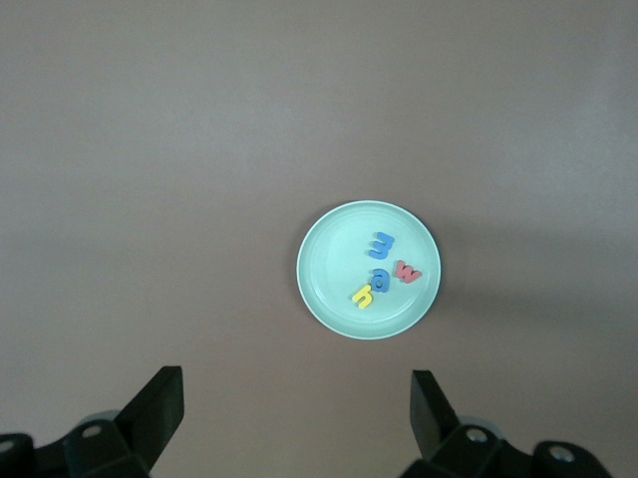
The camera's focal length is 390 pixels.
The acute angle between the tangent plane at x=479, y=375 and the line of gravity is 90°.
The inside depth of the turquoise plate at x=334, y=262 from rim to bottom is 0.9 in.
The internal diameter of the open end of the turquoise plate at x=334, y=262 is 7.4 in.
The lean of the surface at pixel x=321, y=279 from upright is 76°.
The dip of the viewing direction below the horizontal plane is 80°.
